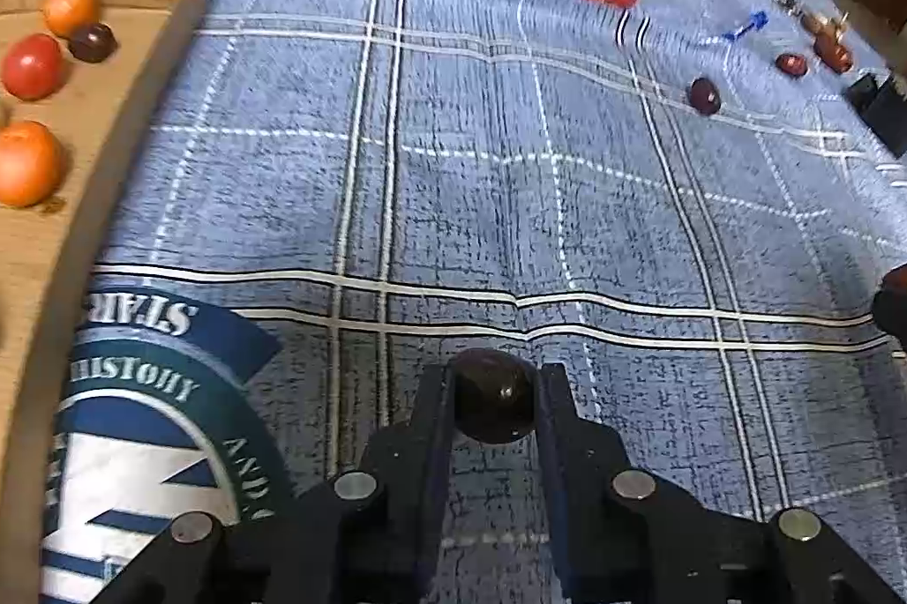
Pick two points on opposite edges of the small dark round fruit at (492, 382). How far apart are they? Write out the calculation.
Real span ≈ 2.3 cm
Edges: (492, 349), (492, 444)
Apparent span = 444 - 349 = 95 px
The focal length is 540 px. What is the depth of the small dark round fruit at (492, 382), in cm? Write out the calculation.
Depth = focal length * real span / apparent span = 540 * 2.3 / 95 = 13.1 cm
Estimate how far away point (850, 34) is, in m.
0.524
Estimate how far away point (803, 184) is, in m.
0.298
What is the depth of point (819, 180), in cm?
31.0
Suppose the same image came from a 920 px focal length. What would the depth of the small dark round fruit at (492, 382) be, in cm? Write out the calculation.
Depth = focal length * real span / apparent span = 920 * 2.3 / 95 = 22.3 cm
